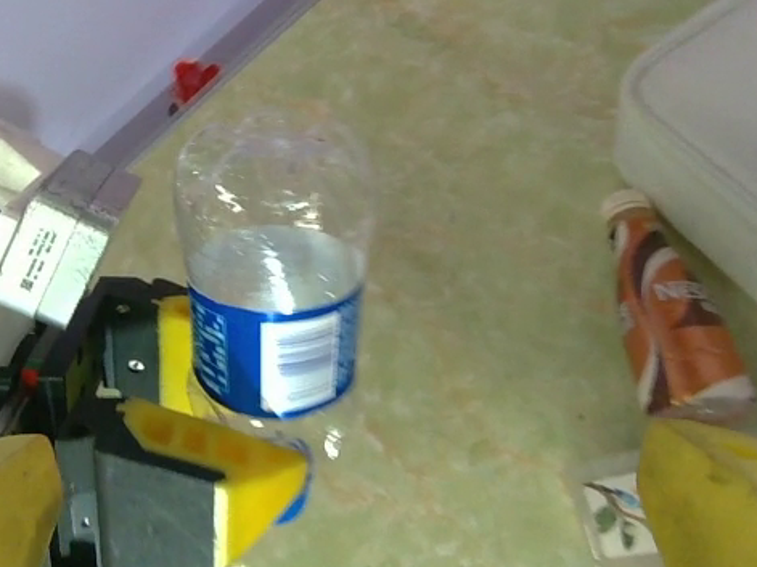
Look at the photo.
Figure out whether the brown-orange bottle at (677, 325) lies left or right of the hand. right
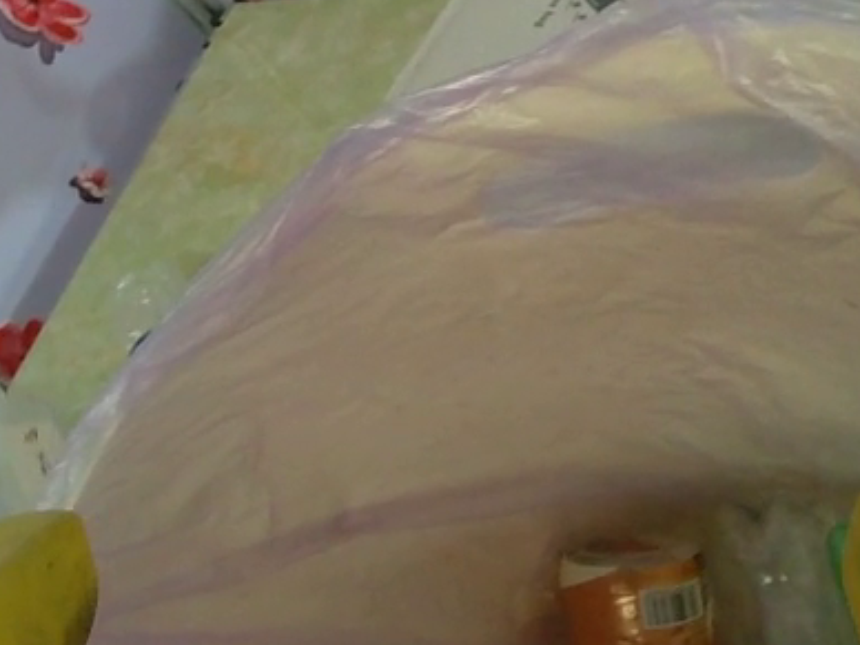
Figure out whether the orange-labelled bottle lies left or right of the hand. right
